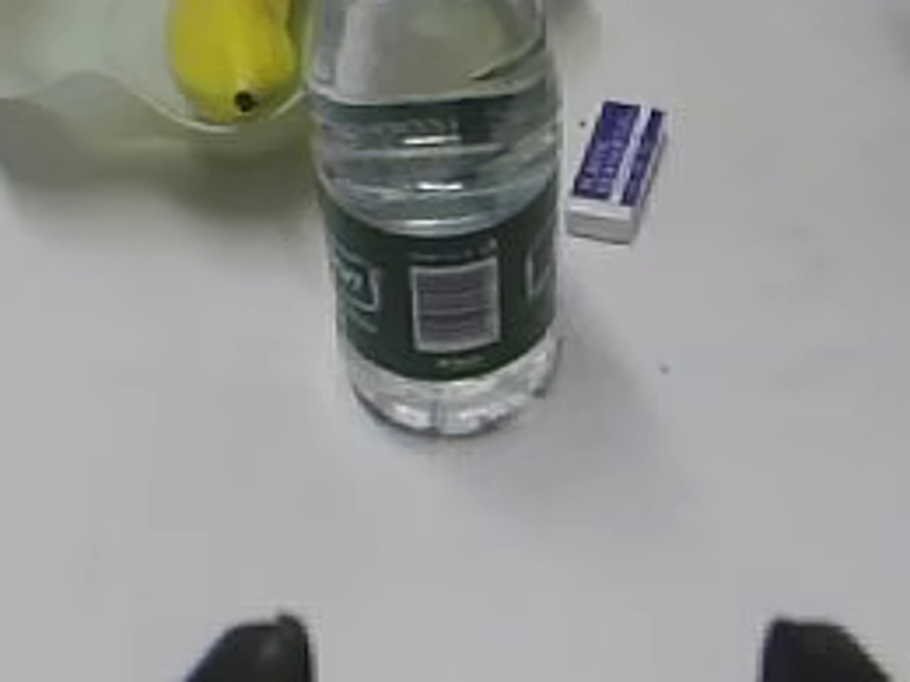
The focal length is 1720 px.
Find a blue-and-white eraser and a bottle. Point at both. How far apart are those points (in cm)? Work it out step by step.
Blue-and-white eraser: at (624, 145), depth ≈ 50.7 cm
Bottle: at (432, 68), depth ≈ 35.8 cm
Gap across the image ≈ 5.2 cm
Depth gap = 50.7 - 35.8 = 14.9 cm
Total distance = sqrt(gap across the image^2 + depth gap^2) = sqrt(5.2^2 + 14.9^2) = 15.8 cm
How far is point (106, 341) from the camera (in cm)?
47.5
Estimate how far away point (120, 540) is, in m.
0.427
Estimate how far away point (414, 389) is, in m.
0.426
